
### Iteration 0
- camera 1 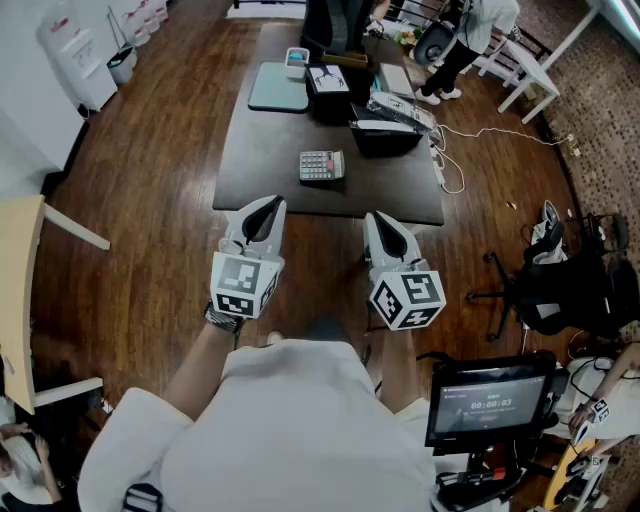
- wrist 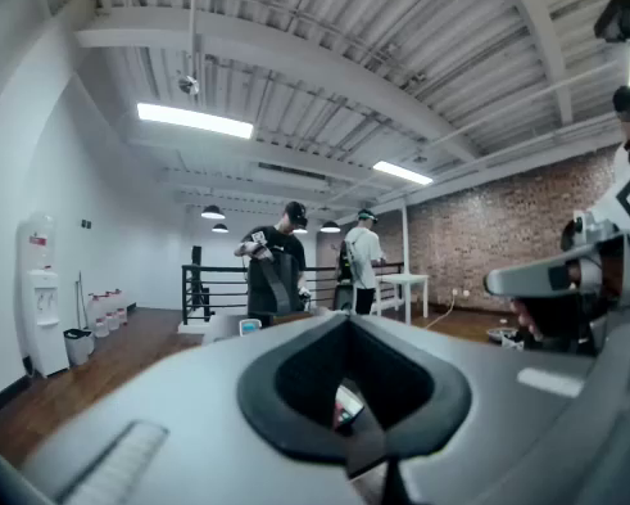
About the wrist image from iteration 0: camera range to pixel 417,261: 4.07 metres

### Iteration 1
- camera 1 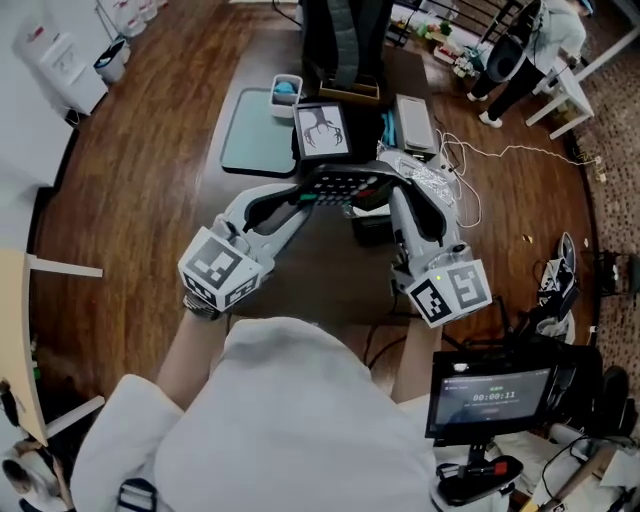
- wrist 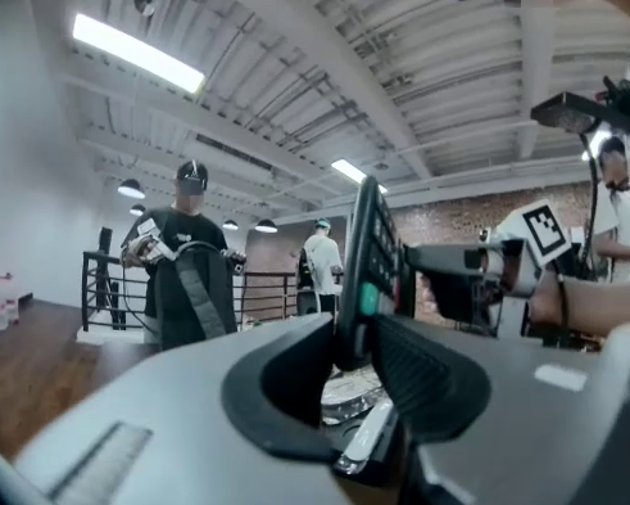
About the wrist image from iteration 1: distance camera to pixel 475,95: 1.20 metres
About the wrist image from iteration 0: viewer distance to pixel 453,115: 1.74 metres
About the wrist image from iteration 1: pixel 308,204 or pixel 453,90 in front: pixel 453,90
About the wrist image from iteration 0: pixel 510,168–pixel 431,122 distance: 1.86 metres
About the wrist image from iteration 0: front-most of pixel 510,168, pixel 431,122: pixel 431,122
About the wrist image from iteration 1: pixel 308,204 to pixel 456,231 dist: 3.58 metres
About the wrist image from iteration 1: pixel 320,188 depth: 4.04 metres
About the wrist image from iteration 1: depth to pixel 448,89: 1.26 metres
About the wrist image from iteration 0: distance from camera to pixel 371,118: 2.11 metres
